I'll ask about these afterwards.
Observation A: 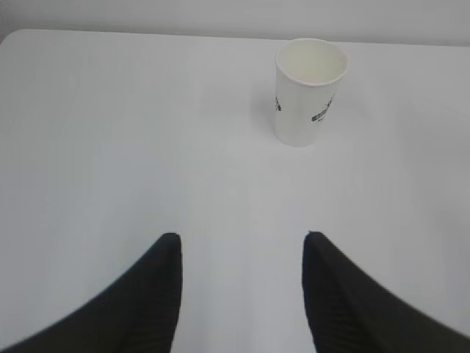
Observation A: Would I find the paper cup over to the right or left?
Right.
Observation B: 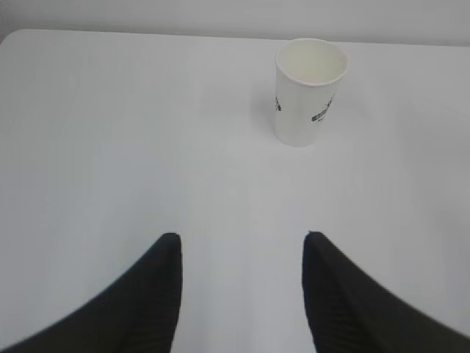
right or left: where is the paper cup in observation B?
Right.
